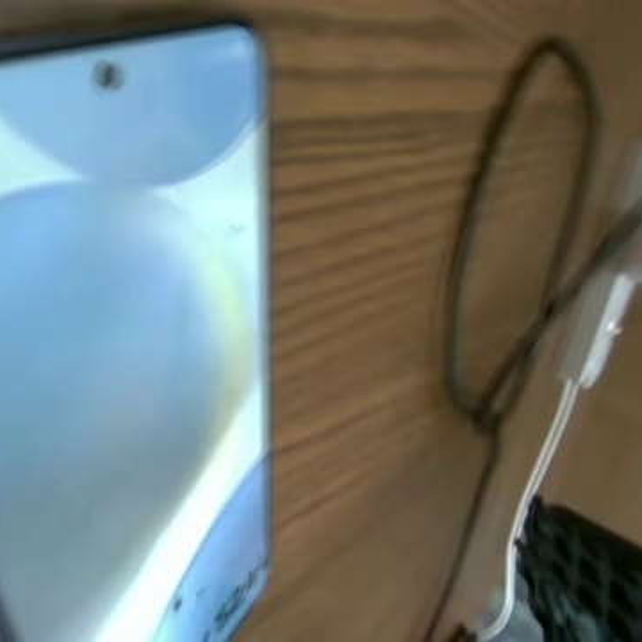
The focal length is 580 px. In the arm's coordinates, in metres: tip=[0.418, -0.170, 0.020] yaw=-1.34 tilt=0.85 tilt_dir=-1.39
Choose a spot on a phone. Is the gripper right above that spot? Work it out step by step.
Phone: pixel (25, 177)
Where the gripper would land: (152, 458)
Gap right in the image ≈ -0.016 m
Gap up in the image ≈ 0.056 m
Image right, in the arm's axes = (cos(yaw), sin(yaw)) = (cos(-1.34), sin(-1.34)) = (0.229, -0.973)
Image up, in the arm's axes = (-sin(yaw), cos(yaw)) = (0.973, 0.229)
Move = gap right · image right + gap up · image up = -0.016 · (0.229, -0.973) + 0.056 · (0.973, 0.229) = (0.051, 0.028) m
Target = tip + move = (0.418, -0.170) + (0.051, 0.028) = (0.469, -0.142) m
Distance to move = √(0.051² + 0.028²) = 0.058 m
Lined up (within 0.02 m)? 0.058 ≥ 0.02, so no
